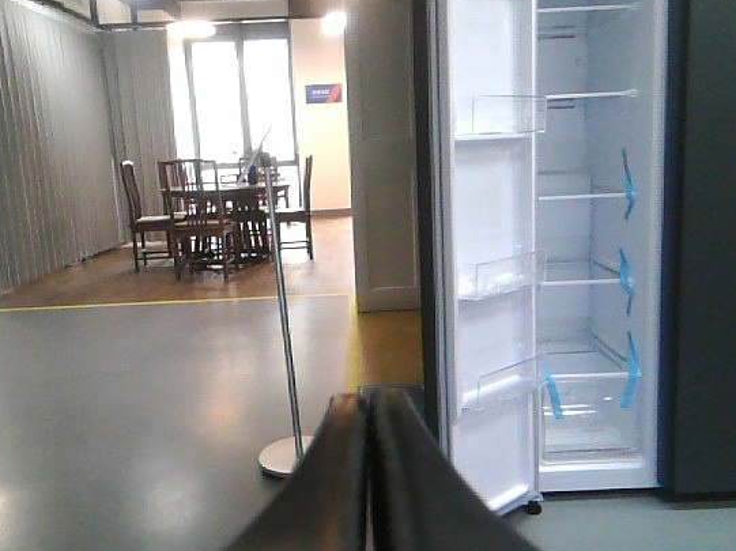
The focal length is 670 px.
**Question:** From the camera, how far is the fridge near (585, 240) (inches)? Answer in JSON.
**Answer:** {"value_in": 92.2}

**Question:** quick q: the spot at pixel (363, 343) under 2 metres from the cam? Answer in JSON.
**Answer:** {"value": false}

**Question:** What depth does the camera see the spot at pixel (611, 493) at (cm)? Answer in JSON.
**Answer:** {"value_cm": 200.9}

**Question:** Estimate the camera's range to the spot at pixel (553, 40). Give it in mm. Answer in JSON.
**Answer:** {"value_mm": 2278}

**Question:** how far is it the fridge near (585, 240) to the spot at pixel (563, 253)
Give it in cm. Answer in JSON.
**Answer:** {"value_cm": 8.6}

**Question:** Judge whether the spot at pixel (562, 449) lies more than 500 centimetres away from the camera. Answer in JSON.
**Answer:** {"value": false}

